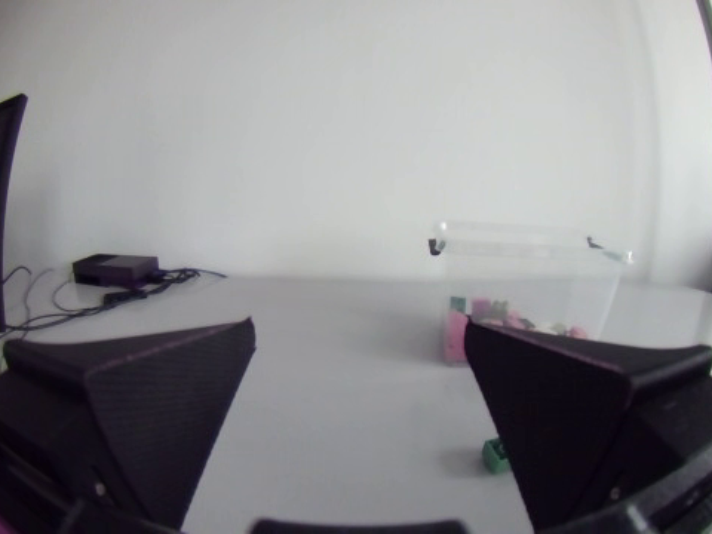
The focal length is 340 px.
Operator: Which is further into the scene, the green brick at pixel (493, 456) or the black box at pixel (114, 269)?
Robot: The black box, I'd say.
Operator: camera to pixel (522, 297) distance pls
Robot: That's 386 millimeters.
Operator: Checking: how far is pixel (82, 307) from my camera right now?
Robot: About 540 millimeters.
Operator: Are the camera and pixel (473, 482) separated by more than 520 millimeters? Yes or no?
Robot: no
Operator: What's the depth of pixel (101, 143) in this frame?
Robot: Roughly 728 millimeters.
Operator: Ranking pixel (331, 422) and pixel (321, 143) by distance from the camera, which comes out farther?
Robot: It's pixel (321, 143).
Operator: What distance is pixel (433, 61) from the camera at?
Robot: I'd say 678 millimeters.
